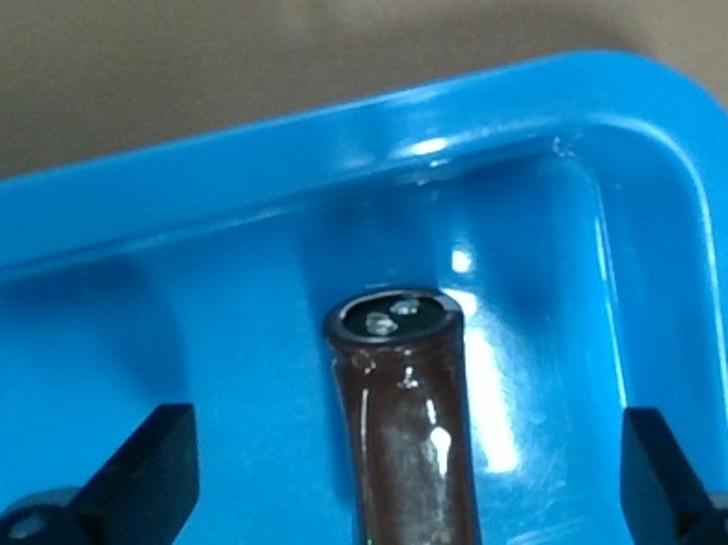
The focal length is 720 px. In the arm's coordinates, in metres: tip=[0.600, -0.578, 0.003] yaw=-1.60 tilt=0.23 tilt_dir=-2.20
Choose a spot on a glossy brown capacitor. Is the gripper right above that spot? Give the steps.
Glossy brown capacitor: at (408, 464)
Going straight down, the gripper lands at: (409, 446)
Gap right in the image ≈ -0.002 m
Gap up in the image ≈ 0.009 m, after correcting for the viewing angle (in raw pixels, the point is below the landing spot)
Image right, in the arm's axes = (cos(yaw), sin(yaw)) = (cos(-1.60), sin(-1.60)) = (-0.029, -1.000)
Image up, in the arm's axes = (-sin(yaw), cos(yaw)) = (1.000, -0.029)
Move = gap right × image right + gap up × image up = -0.002 × (-0.029, -1.000) + 0.009 × (1.000, -0.029) = (0.009, 0.002) m
Goal = tip + move = (0.600, -0.578) + (0.009, 0.002) = (0.609, -0.576) m
Distance to move = √(0.009² + 0.002²) = 0.009 m
Lined up (within 0.02 m)? 0.009 < 0.02, so yes
